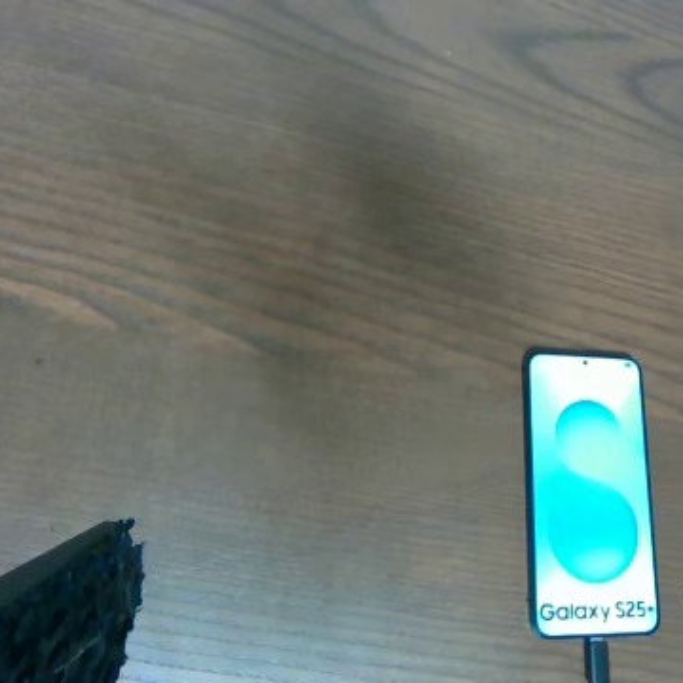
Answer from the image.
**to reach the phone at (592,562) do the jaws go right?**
yep

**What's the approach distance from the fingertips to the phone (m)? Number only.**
0.183

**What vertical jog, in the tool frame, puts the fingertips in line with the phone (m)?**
0.189 down

